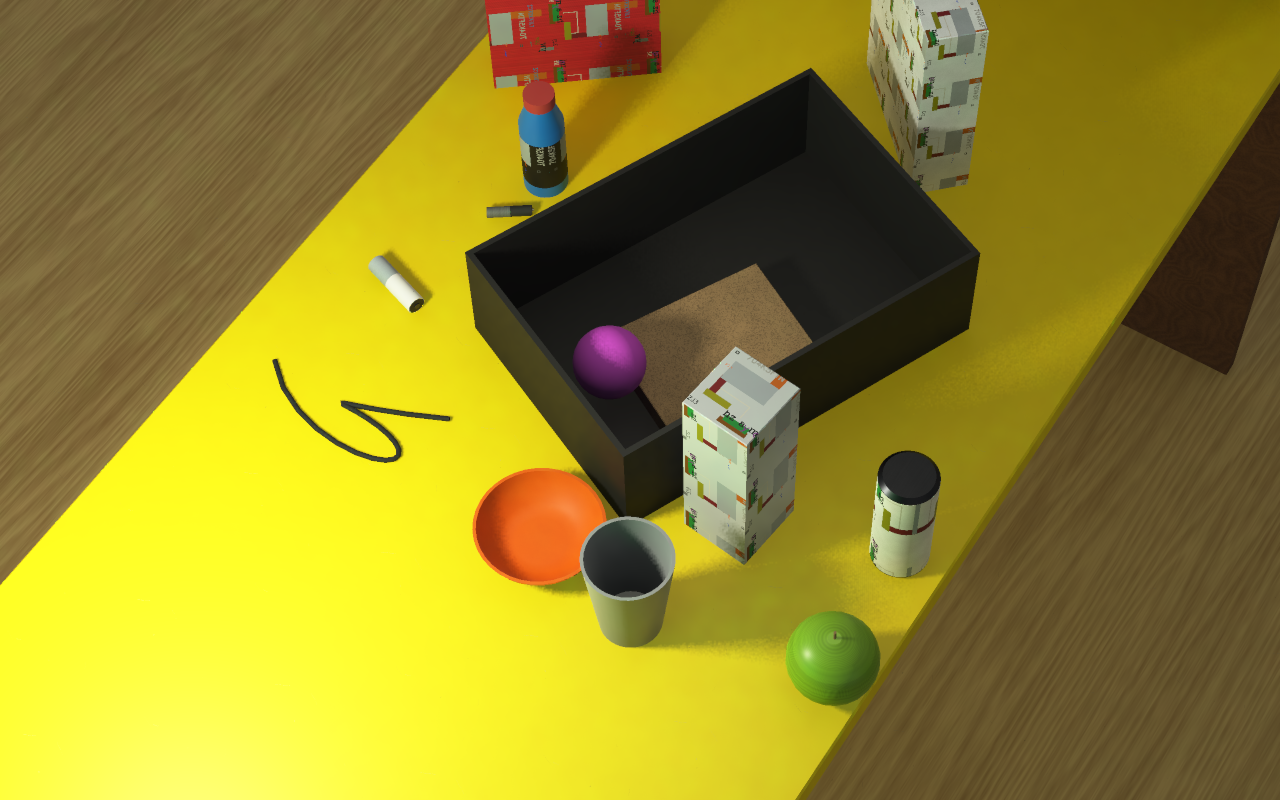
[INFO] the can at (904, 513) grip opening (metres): 0.05
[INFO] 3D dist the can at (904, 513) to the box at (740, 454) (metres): 0.15
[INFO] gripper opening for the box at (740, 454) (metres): 0.10
